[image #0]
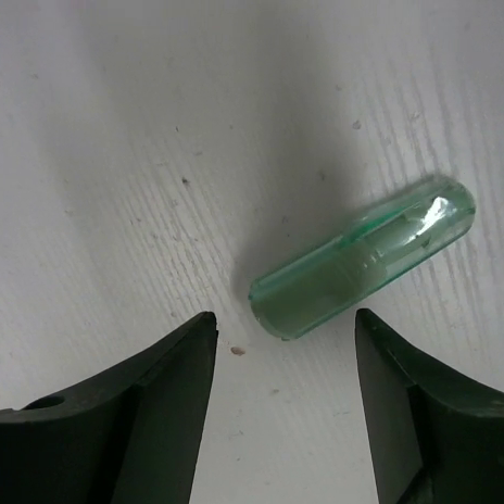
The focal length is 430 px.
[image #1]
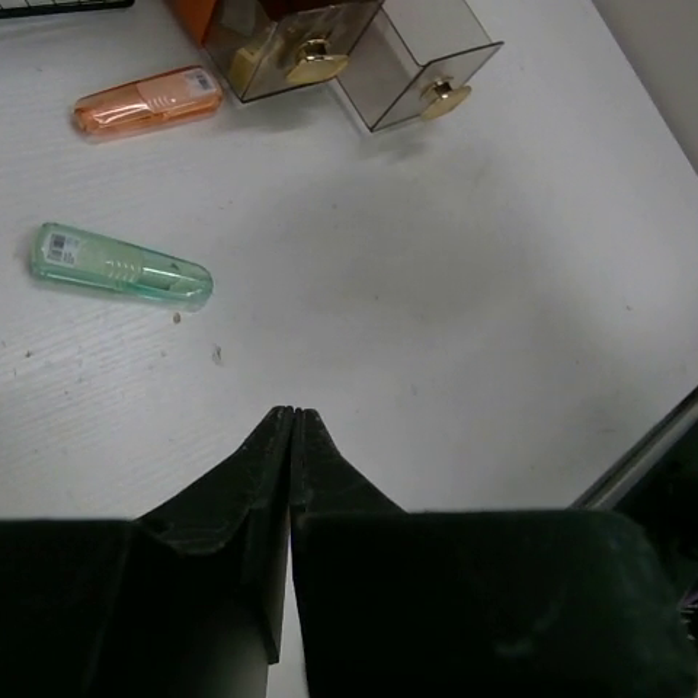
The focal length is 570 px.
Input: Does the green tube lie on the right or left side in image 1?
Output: left
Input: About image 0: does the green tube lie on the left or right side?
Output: right
